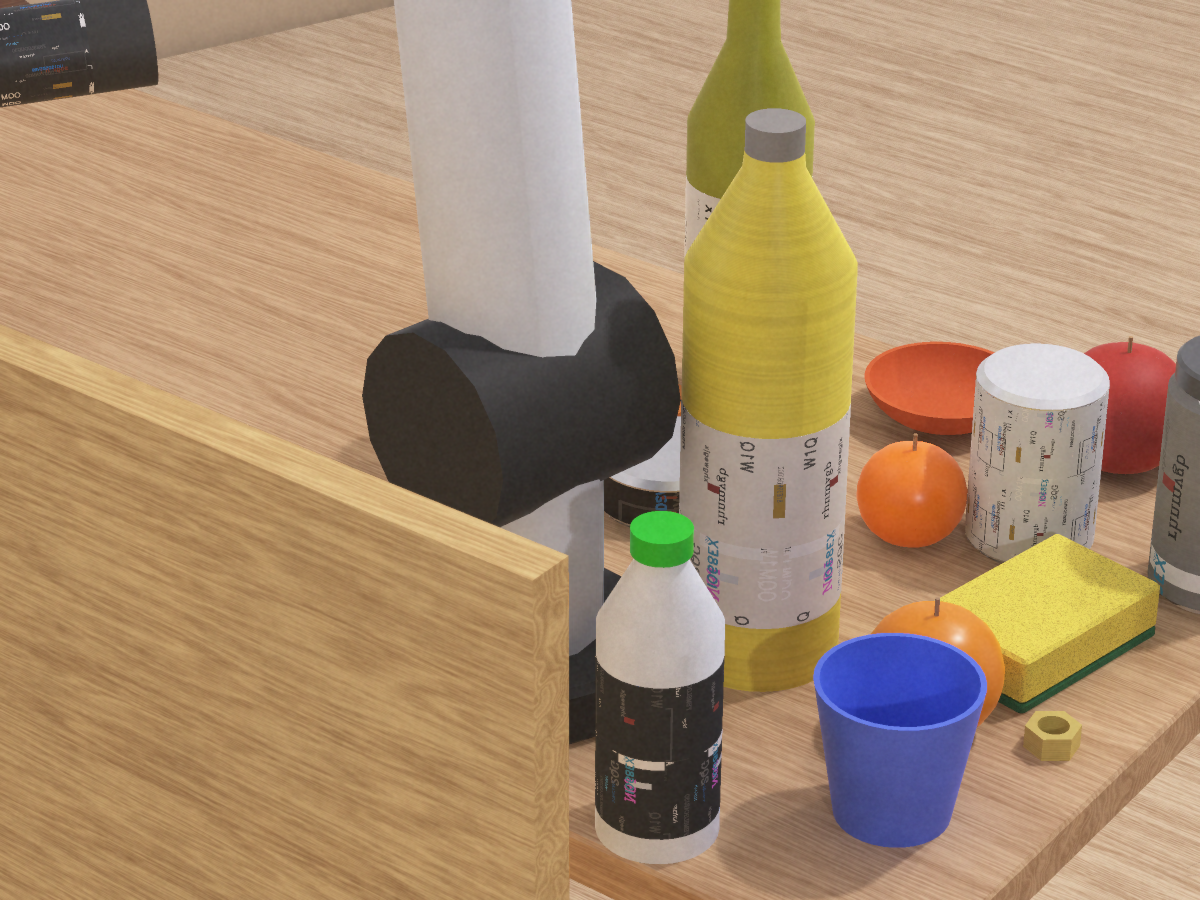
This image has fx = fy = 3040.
The distance from the camera to the bottle at pixel (659, 701) is 1.44 m.
Comparing the cup at pixel (894, 763) with the spot at (619, 268), the object at greater depth is the spot at (619, 268).
distance from the spot at (619, 268) to the spot at (955, 741) is roughly 0.66 m
Straight-line distance, the bottle at pixel (659, 701) to the cup at pixel (894, 763): 0.12 m.
Between the nut at pixel (1052, 735) and the spot at (1022, 339), the one more in the foreground is the nut at pixel (1052, 735).
From the can at pixel (1035, 449) to the nut at pixel (1052, 735) it is 0.19 m.
The estimated depth of the can at pixel (1035, 449) from the camera is 1.68 m.
